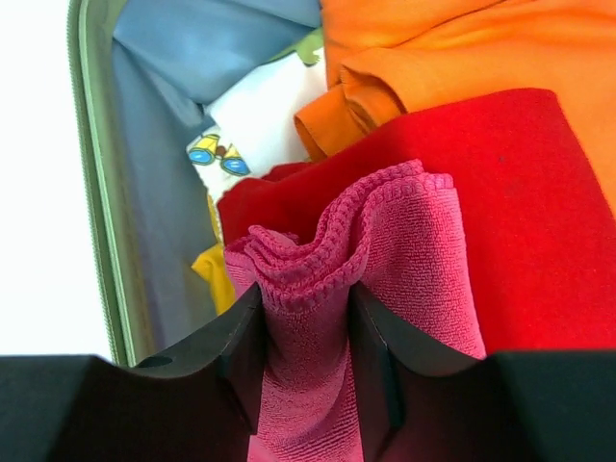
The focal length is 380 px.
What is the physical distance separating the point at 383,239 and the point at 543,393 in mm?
98

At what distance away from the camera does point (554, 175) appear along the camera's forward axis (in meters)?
0.14

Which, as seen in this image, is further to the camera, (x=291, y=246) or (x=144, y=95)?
(x=144, y=95)

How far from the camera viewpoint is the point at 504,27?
195mm

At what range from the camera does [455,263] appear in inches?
5.02

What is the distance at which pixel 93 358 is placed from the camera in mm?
37

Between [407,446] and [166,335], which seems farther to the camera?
[166,335]

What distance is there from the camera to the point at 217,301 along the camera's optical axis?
0.764ft

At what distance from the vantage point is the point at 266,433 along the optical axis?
0.12 metres

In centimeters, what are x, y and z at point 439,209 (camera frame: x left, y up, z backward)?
(-4.1, 0.9, -12.6)

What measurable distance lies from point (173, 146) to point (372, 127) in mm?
121

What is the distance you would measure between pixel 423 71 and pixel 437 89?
0.01m

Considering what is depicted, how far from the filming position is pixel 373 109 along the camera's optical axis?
17.7 cm

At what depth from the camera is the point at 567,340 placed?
0.447 ft

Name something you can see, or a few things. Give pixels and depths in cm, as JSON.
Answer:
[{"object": "white printed cloth", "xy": [245, 126], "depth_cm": 22.2}]

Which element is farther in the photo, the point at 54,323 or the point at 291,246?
the point at 54,323

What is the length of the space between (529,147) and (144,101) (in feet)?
0.62

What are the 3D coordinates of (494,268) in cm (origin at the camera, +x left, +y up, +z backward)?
(-6.7, -1.2, -14.1)
